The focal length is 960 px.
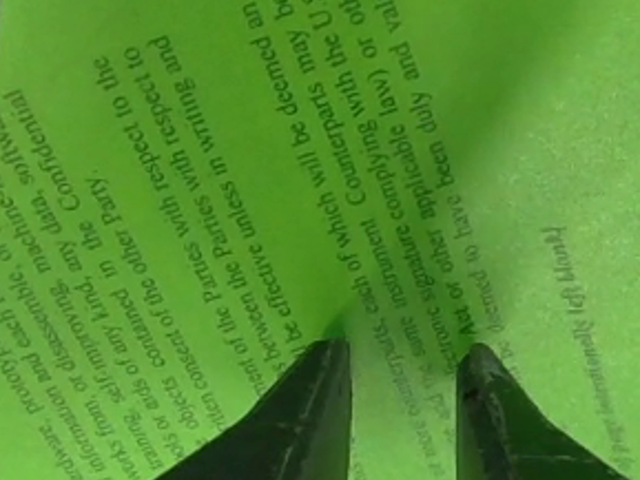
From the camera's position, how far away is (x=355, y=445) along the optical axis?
158 millimetres

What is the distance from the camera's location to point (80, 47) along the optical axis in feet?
0.426

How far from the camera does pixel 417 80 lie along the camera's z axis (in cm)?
13.2

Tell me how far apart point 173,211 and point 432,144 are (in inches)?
1.51

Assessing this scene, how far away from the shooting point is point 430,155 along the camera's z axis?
0.450 ft

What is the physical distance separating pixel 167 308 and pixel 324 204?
0.029 m

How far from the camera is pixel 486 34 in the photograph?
0.426 feet

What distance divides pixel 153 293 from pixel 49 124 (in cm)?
2.9

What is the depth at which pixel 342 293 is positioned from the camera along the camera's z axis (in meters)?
0.147

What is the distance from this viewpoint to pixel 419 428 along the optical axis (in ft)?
0.515

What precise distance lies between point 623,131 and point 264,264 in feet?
0.184

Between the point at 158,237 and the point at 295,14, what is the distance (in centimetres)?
3.8

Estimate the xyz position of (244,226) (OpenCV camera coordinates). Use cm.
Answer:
(-1.1, -0.2, 14.2)

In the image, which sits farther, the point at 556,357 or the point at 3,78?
the point at 556,357

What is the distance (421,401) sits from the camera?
15.5 centimetres

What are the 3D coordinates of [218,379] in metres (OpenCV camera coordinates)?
(-0.016, 0.022, 0.152)

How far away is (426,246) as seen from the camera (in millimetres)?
143

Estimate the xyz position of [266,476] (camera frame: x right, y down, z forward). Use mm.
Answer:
(-5, 23, 92)
